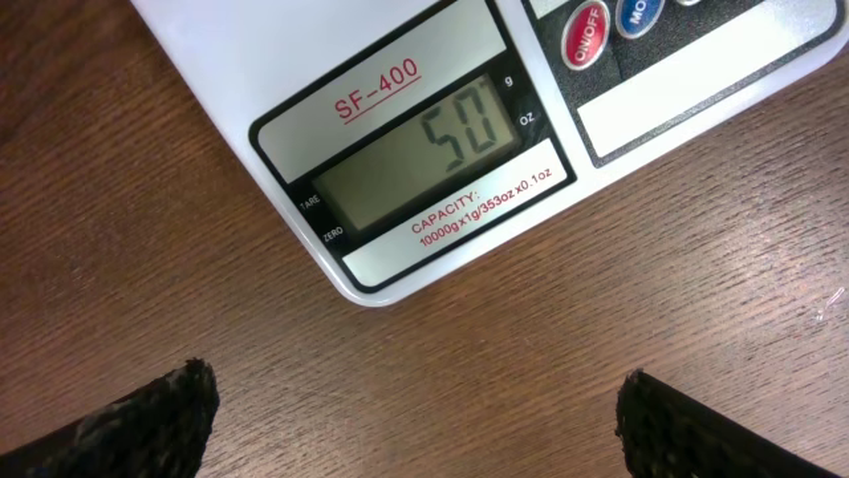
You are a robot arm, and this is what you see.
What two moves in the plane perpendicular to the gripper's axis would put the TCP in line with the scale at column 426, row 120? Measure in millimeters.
right 1mm and up 52mm
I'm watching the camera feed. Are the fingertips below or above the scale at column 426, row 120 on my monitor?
below
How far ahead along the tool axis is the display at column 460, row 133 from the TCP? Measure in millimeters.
approximately 41mm
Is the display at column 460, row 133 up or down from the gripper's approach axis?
up
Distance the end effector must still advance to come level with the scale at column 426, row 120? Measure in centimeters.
approximately 4.0cm
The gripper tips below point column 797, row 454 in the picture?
no
